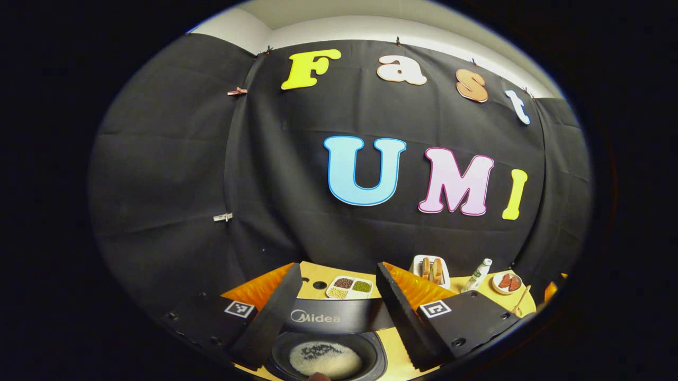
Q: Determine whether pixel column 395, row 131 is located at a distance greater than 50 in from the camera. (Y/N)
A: N.
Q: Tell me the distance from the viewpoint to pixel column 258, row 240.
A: Roughly 32 in.
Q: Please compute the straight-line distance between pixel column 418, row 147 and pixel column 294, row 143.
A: They're about 21 in apart.
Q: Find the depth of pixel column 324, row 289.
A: Roughly 23 in.
